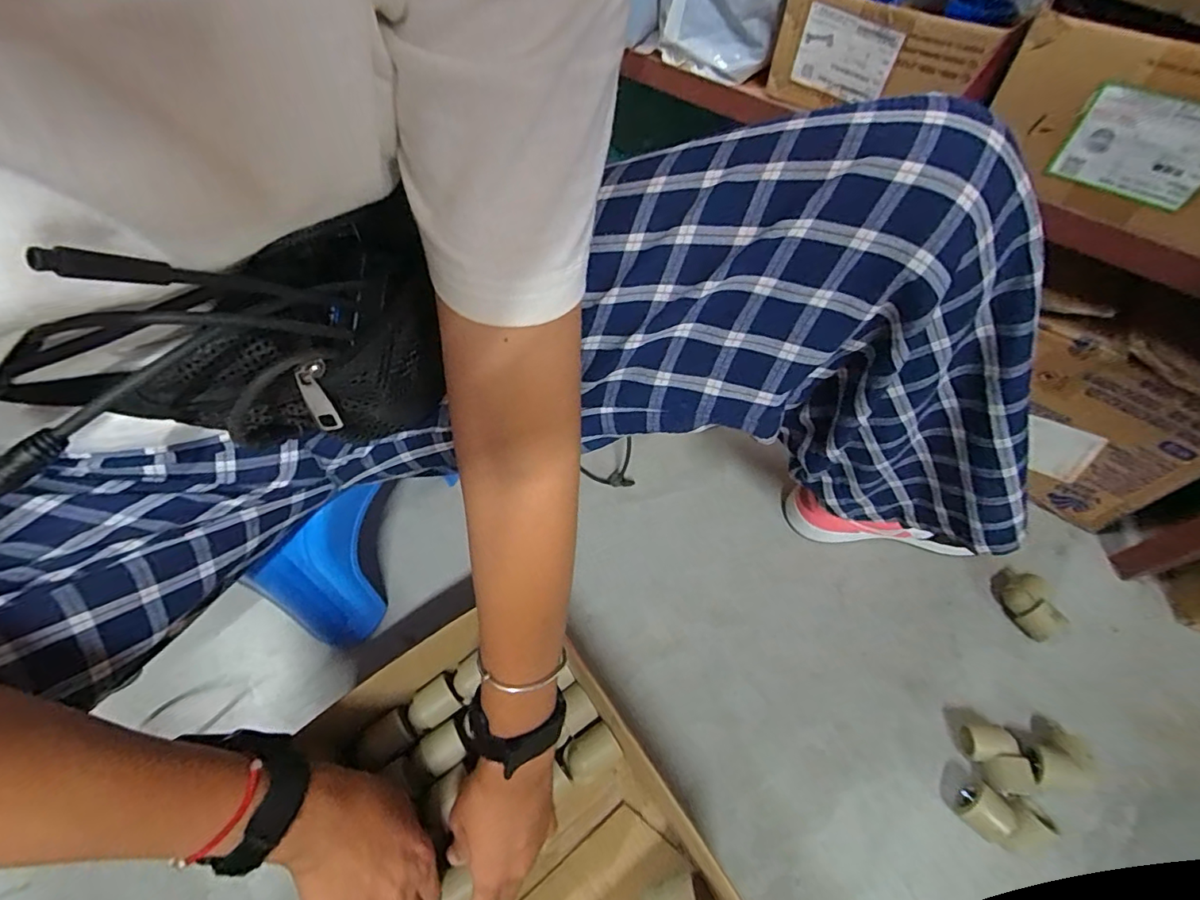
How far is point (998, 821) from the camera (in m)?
0.436
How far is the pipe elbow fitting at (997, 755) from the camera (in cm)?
49.1
